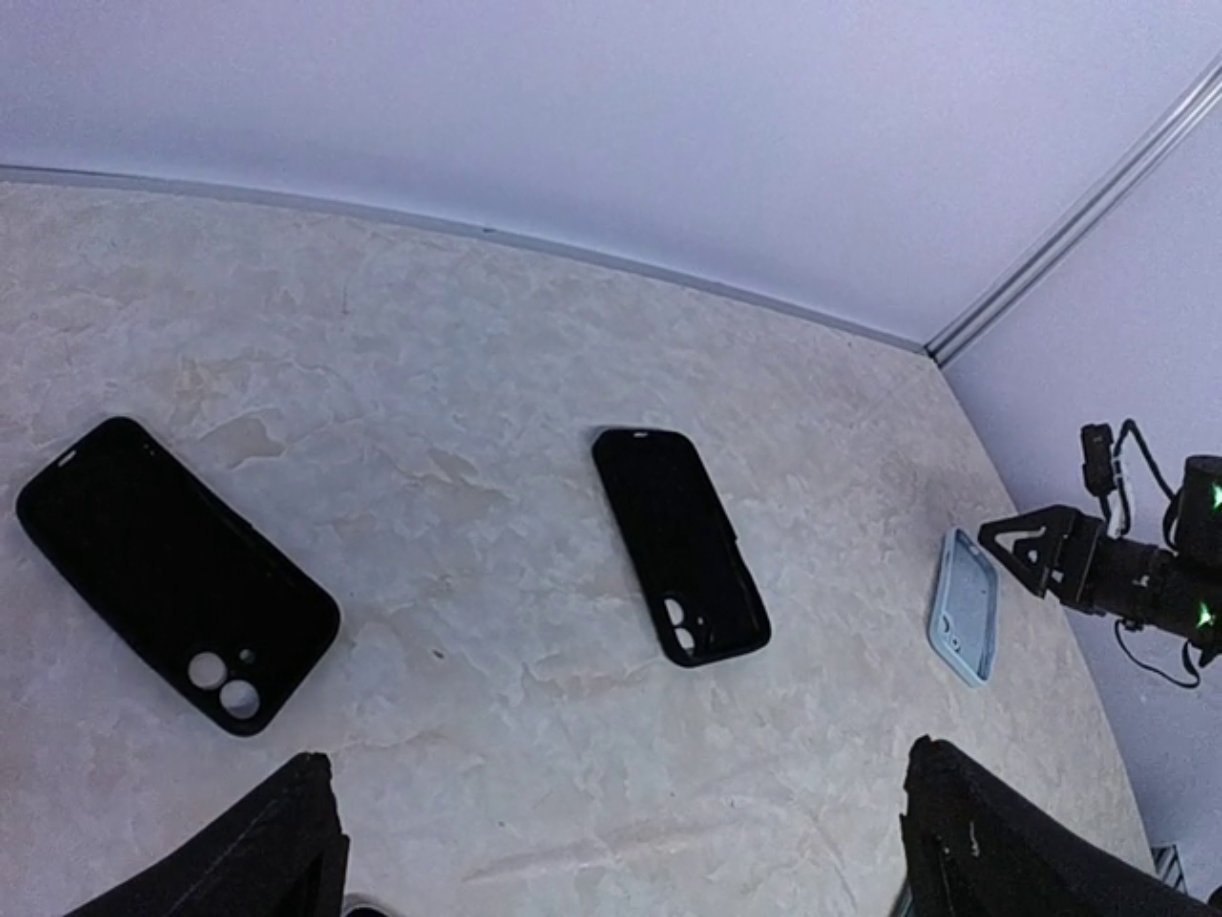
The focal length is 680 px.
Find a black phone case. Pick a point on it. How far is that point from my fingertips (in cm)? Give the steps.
Where the fingertips would meet: at (621, 793), depth ≈ 9.4 cm
Black phone case: at (676, 530), depth ≈ 40.2 cm
Forward = object depth − fingertip depth = 40.2 − 9.4 = 30.8 cm
Right of the fingertips ≈ 3.7 cm
Down from the fingertips ≈ -0.9 cm
Distance = √(forward² + right² + down²) = √(30.8² + 3.7² + (-0.9)²) = 31.0 cm
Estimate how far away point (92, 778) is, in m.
0.182
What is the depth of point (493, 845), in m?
0.251
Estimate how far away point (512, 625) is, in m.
0.318
